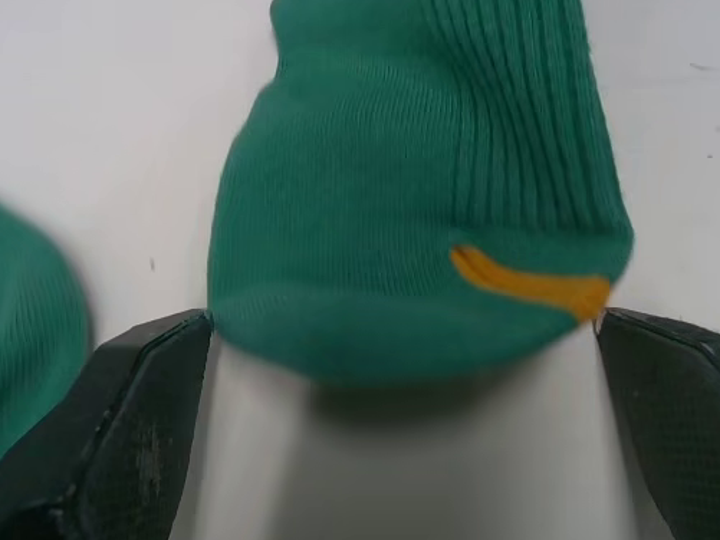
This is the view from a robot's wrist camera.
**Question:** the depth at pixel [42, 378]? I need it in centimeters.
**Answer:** The camera is 10.1 centimeters from pixel [42, 378].

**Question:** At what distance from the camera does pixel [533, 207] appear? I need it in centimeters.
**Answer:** Around 9.5 centimeters.

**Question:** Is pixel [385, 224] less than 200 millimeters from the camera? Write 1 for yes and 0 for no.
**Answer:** 1

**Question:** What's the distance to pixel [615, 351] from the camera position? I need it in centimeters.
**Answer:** Around 9.1 centimeters.

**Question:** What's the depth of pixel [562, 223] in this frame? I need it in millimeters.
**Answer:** It's roughly 95 millimeters from the lens.

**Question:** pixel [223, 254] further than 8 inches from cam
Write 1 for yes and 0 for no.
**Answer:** 0

